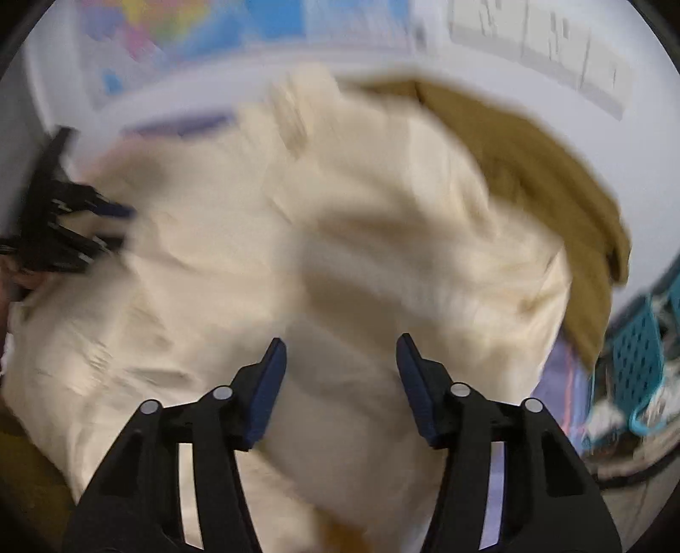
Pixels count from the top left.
[INFO] the point at 430,75 vs the point at 418,371 farther: point at 430,75
[INFO] the point at 248,384 vs the point at 491,153 farther: point at 491,153
[INFO] the point at 235,427 vs the point at 302,111 farther: point at 302,111
[INFO] the point at 299,121 distance from viewpoint (centimeters): 21
